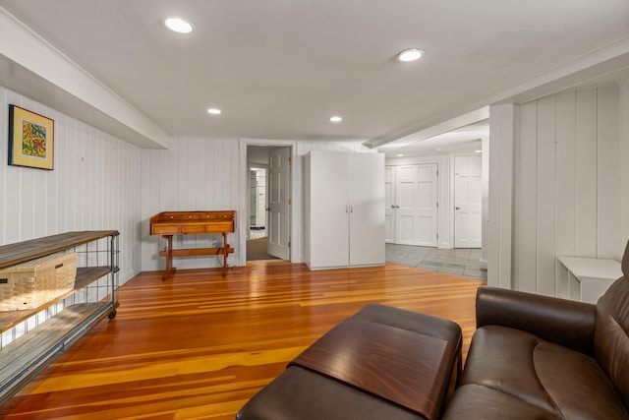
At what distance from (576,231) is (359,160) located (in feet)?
9.28

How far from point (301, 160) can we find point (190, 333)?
129 inches

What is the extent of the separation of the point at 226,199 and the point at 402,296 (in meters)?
3.06

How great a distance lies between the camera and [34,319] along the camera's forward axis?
210cm

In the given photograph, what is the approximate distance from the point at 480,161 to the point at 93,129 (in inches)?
270

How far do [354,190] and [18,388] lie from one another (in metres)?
4.06

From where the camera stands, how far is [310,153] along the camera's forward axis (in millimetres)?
4488

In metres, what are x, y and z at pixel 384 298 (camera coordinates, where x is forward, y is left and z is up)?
(3.19, -0.79, -1.00)

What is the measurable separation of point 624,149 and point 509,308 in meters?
1.98

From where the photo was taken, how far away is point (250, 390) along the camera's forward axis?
165 cm

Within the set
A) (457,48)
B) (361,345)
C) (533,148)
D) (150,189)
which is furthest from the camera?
(150,189)

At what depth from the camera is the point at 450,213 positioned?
249 inches

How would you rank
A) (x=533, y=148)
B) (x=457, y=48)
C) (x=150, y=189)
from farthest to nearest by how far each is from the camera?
(x=150, y=189) → (x=533, y=148) → (x=457, y=48)

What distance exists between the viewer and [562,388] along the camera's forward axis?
1.02m

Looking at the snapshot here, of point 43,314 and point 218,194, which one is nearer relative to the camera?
point 43,314

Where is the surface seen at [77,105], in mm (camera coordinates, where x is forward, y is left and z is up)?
(2277, 1914, 840)

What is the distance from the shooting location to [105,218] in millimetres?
3275

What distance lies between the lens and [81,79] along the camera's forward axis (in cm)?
212

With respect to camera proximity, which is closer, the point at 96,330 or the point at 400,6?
the point at 400,6

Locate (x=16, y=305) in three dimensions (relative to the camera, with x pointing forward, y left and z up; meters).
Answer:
(1.65, 1.74, -0.56)

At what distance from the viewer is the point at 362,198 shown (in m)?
4.68

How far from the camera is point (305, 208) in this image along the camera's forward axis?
4.83 m

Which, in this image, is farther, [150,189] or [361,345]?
[150,189]
